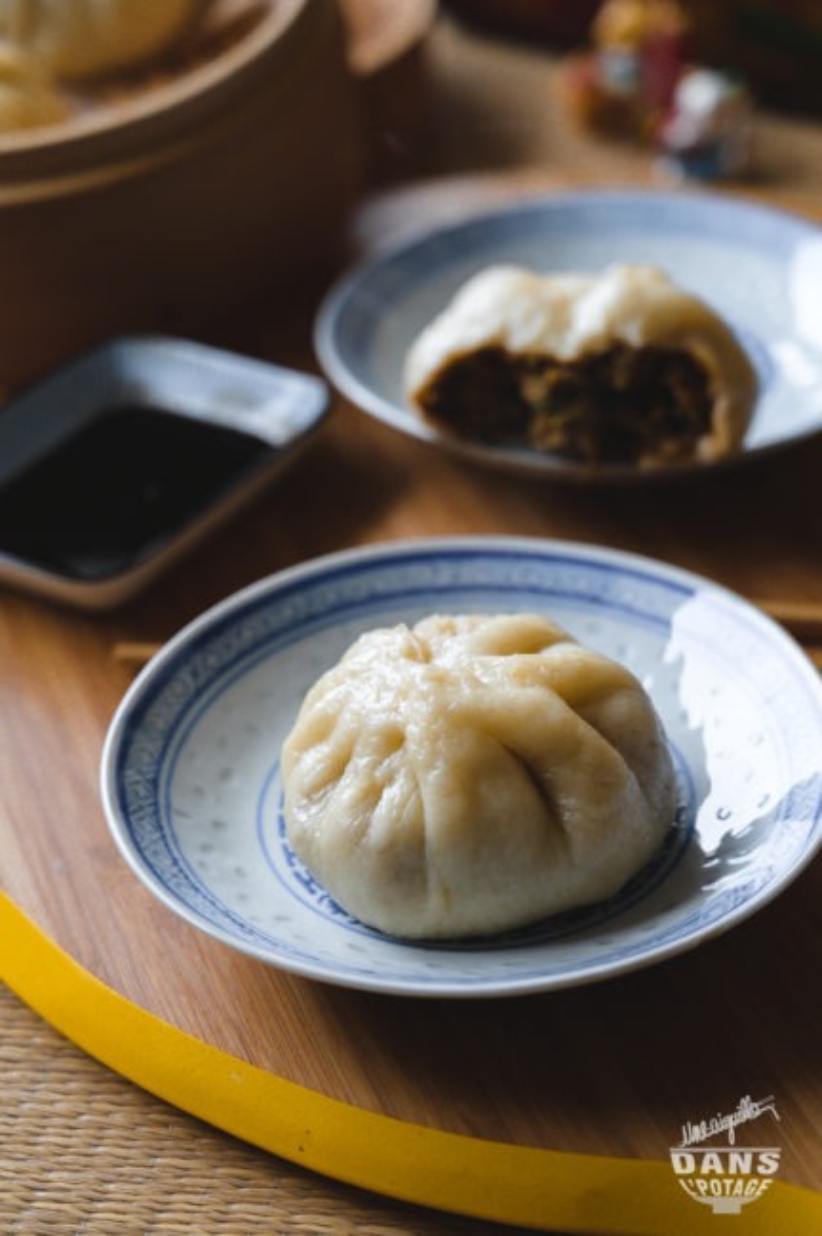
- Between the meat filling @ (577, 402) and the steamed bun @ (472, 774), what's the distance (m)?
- 0.186 metres
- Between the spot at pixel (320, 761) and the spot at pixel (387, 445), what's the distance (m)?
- 0.200 metres
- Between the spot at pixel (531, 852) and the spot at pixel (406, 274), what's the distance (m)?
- 0.301 metres
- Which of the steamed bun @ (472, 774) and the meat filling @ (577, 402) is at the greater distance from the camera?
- the meat filling
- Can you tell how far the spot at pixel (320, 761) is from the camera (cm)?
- 50.8 centimetres
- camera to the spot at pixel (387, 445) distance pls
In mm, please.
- 691 millimetres
